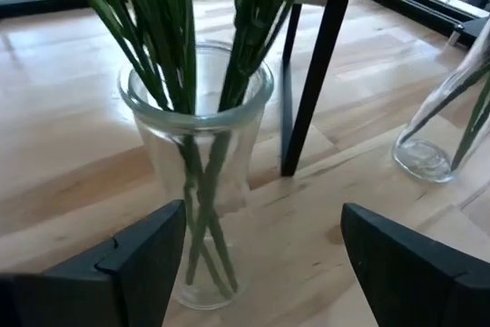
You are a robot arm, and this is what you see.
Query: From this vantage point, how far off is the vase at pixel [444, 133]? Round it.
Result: Its depth is about 26 cm.
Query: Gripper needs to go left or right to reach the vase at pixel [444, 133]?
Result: The vase at pixel [444, 133]? right.
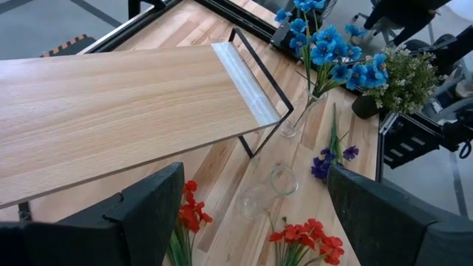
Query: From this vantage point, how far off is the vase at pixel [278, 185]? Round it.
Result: Its depth is about 37 cm.
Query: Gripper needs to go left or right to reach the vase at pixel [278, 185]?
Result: The vase at pixel [278, 185]? right.
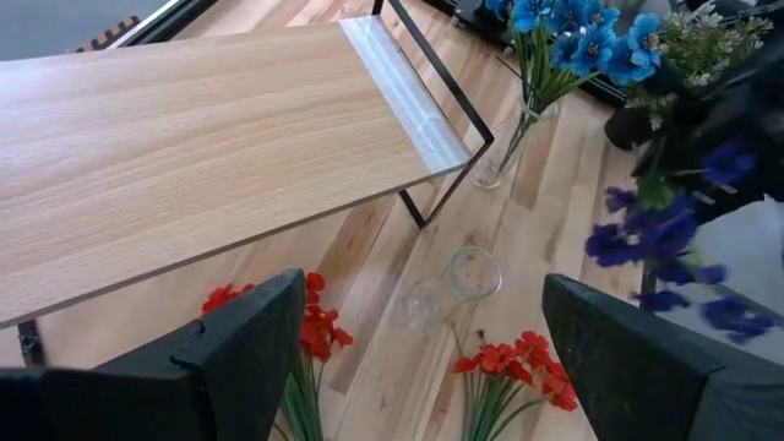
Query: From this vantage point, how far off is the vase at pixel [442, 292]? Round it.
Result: Its depth is about 46 cm.
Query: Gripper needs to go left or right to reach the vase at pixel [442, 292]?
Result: The vase at pixel [442, 292]? right.
